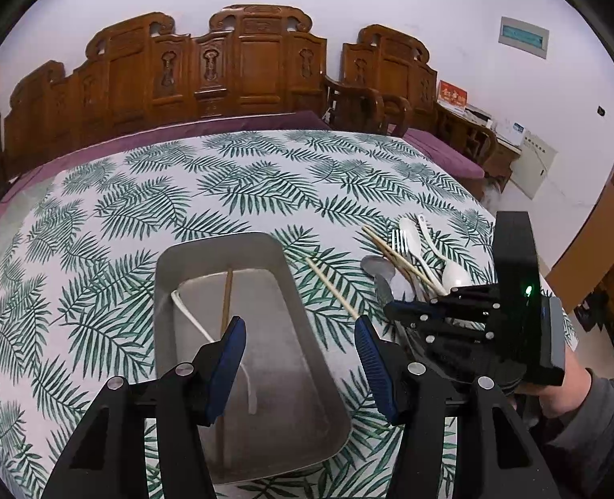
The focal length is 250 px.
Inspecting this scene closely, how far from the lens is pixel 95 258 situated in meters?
0.253

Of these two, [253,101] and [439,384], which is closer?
[439,384]

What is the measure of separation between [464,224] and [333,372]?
1.294ft

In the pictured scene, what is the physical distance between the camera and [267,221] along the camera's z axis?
13.54 inches

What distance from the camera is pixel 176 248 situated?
0.218m

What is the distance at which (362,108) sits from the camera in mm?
823

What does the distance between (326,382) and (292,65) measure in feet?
4.491

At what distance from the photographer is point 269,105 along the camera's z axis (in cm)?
110.8

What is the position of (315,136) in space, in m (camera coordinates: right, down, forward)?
(0.024, -0.304, 0.619)

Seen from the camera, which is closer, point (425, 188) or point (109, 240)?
point (109, 240)

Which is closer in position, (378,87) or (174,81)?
(174,81)

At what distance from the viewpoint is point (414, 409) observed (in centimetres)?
5.5

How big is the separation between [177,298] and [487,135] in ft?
5.032

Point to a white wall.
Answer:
[462,21]

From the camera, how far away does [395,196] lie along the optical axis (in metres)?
0.444

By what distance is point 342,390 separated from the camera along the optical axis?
19.4 cm

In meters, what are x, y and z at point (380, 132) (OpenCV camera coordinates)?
(0.266, -0.423, 0.795)

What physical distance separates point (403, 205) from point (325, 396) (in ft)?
1.172
